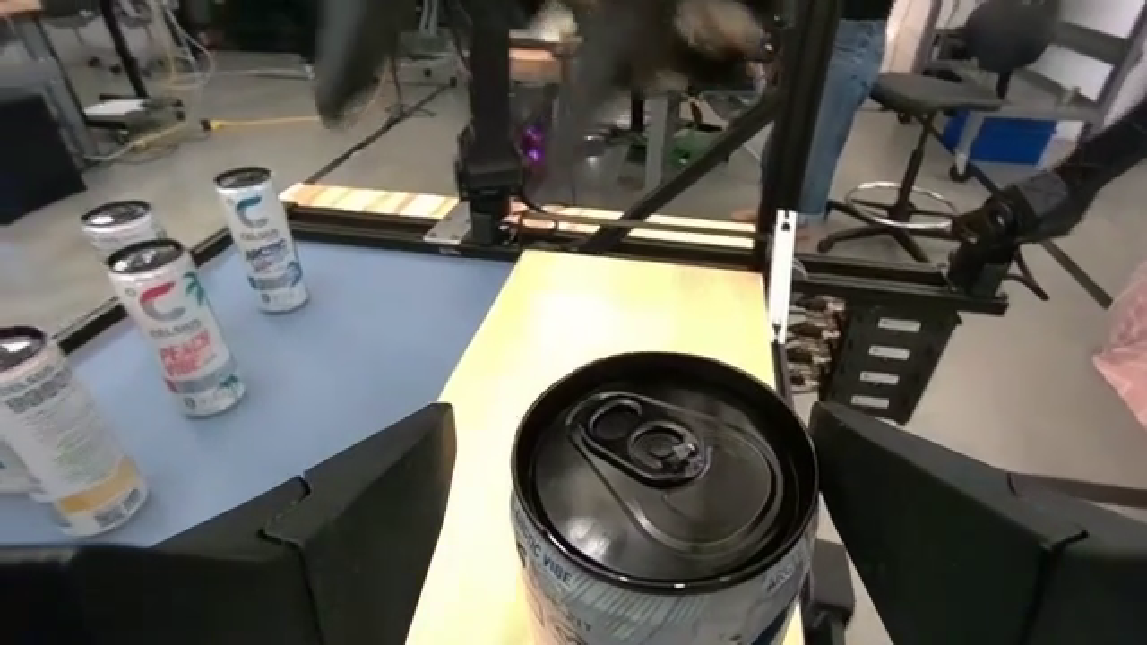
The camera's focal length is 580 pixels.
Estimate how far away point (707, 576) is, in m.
0.091
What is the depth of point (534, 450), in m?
0.111
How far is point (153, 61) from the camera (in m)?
3.715
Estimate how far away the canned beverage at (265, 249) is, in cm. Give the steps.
True size ≈ 16.8 cm
Edges: (241, 168), (284, 311)
Size in pixels = √((284 − 241)² + (311 − 168)²) = 149 px
Distance from the camera = focal length × true size / size in pixels = 580 × 16.8 / 149 = 65.4 cm
